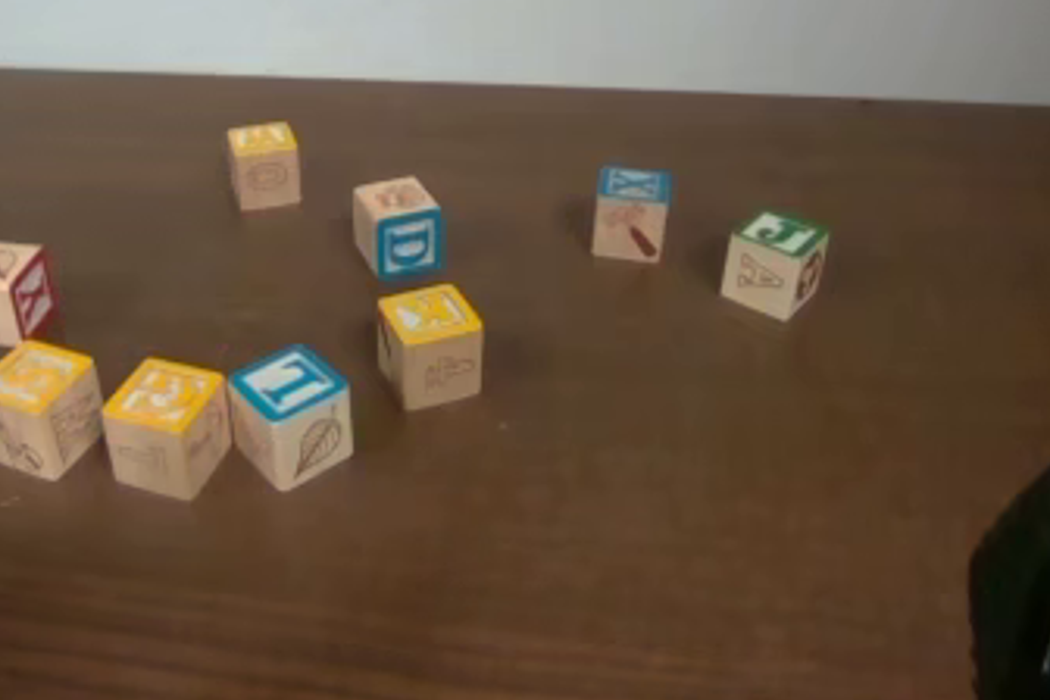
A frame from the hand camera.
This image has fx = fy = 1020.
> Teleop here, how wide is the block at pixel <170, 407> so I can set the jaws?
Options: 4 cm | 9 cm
4 cm
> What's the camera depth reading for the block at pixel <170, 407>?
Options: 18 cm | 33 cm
33 cm
